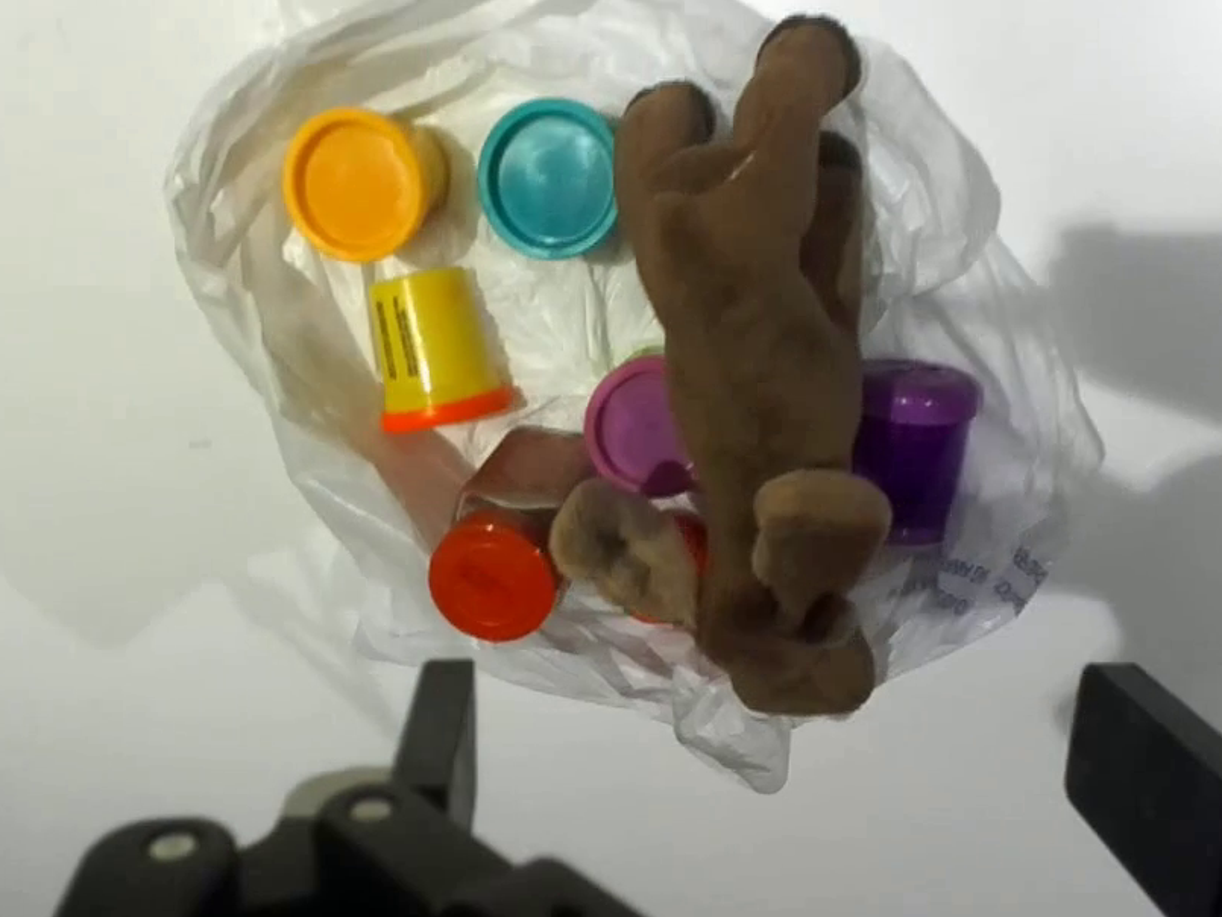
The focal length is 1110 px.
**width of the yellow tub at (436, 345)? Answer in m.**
The yellow tub at (436, 345): about 0.045 m.

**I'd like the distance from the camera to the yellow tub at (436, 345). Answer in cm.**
It's 41.4 cm away.

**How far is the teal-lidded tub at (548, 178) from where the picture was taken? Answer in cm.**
Somewhere near 37.3 cm.

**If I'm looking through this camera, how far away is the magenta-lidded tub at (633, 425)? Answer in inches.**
15.7 in or so.

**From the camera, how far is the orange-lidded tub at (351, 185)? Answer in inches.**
The orange-lidded tub at (351, 185) sits about 15.2 in away.

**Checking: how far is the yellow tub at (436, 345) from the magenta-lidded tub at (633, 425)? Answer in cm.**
Estimated: 8.1 cm.

